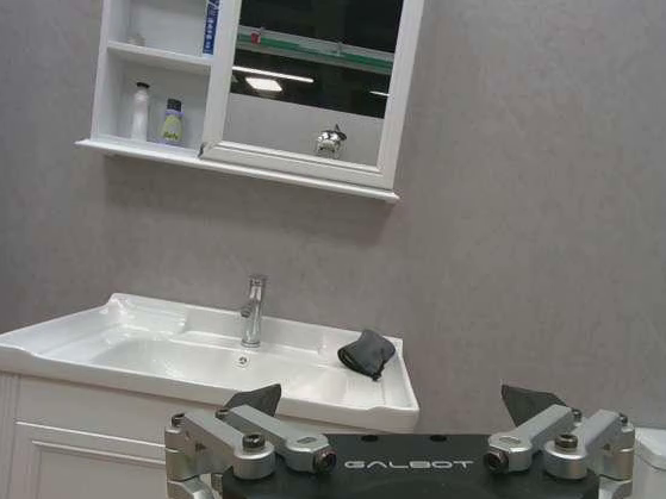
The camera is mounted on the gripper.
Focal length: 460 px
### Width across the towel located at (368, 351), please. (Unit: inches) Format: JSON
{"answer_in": 3.7}

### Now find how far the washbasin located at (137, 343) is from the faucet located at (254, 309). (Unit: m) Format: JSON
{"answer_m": 0.286}

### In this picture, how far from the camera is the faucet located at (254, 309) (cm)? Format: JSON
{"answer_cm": 112.6}

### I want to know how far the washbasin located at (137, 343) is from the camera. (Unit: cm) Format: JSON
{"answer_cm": 109.7}

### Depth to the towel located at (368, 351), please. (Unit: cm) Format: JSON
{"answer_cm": 108.1}

